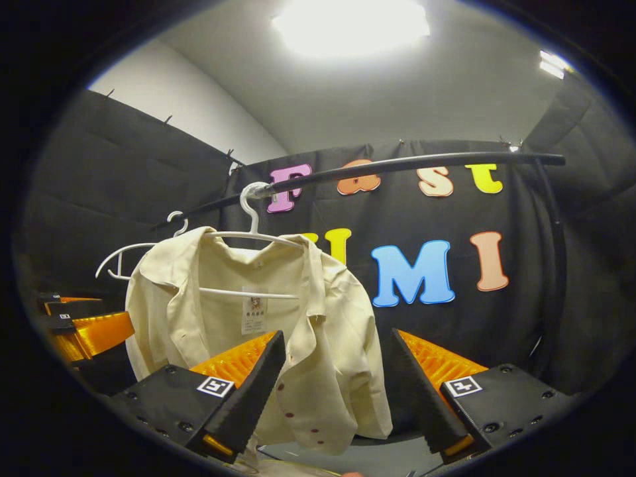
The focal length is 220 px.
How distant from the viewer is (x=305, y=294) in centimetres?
29.2

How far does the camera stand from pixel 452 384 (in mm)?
55

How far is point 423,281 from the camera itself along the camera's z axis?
2.568 feet

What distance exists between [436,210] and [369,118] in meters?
1.95

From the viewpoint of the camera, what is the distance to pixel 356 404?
11.57 inches

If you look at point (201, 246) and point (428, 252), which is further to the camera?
point (428, 252)

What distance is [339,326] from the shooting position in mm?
292

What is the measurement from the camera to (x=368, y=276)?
2.867 ft

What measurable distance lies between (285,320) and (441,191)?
37.03 inches

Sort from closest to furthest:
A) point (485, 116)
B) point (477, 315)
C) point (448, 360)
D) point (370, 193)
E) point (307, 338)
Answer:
point (448, 360) < point (307, 338) < point (477, 315) < point (370, 193) < point (485, 116)

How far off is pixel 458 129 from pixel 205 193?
2.78 m

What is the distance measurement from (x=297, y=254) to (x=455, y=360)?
0.27m

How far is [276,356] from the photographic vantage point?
0.12 m

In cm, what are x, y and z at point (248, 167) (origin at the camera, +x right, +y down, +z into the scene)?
(-48.7, -55.1, 134.7)

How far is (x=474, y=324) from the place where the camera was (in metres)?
0.64

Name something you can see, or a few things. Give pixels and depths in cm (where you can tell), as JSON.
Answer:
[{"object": "shirt", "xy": [171, 305], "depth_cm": 18.5}, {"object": "empty hanger", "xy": [118, 255]}]

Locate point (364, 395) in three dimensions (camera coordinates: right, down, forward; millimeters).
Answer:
(79, 342, 293)

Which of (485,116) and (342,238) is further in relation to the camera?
(485,116)
